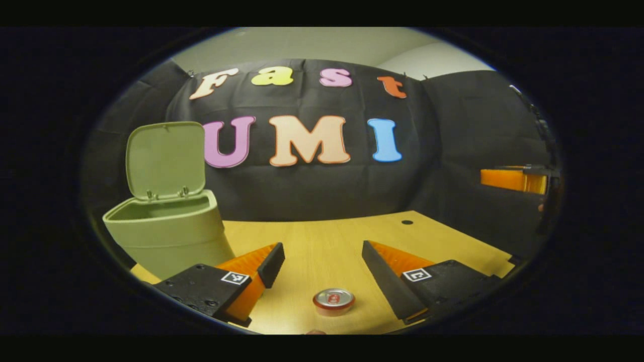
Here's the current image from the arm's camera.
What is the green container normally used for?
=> Holding rubbish
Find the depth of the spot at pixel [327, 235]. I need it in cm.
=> 63.1 cm
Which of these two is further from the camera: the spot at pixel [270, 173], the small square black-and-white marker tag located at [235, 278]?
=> The spot at pixel [270, 173]
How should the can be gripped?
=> Gently by its sides, without crushing it
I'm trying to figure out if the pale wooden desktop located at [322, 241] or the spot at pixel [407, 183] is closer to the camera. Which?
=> The pale wooden desktop located at [322, 241]
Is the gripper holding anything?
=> No, the gripper's jaws are open and not holding anything.
